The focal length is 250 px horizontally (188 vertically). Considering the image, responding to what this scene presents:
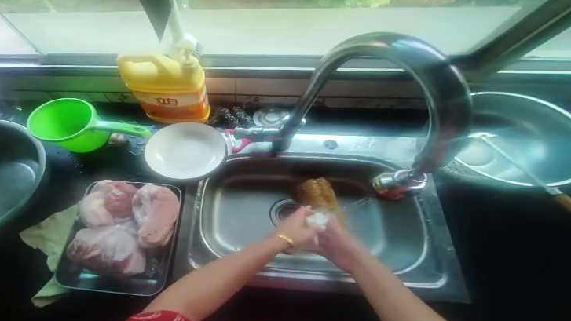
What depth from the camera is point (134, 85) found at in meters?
0.407

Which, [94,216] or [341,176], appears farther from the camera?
[341,176]

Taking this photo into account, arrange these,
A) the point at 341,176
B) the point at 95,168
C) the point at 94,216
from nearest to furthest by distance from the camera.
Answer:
1. the point at 94,216
2. the point at 95,168
3. the point at 341,176

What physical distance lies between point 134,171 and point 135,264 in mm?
263

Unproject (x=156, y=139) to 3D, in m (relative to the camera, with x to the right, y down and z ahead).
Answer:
(-0.257, -0.058, 0.456)

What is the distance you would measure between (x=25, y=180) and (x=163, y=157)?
0.382 metres

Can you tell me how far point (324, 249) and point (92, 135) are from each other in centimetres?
55.9

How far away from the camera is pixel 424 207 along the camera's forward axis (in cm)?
58.7

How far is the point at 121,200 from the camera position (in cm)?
40.7

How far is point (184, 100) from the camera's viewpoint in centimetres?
45.5

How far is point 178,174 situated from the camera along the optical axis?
46.4cm

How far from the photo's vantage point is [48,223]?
1.279 ft

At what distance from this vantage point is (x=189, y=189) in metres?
0.503

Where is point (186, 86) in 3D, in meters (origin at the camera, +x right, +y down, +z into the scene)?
(-0.176, -0.176, 0.422)

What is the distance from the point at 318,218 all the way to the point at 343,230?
0.064 metres

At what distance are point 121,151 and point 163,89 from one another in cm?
22.7

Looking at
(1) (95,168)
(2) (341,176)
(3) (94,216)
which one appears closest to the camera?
(3) (94,216)

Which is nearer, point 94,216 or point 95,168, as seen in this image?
point 94,216

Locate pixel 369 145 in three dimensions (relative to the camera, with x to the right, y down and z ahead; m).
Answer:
(0.174, -0.042, 0.631)

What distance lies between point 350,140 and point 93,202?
0.571 metres

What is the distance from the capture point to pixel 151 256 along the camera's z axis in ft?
1.358

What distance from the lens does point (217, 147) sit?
0.501m
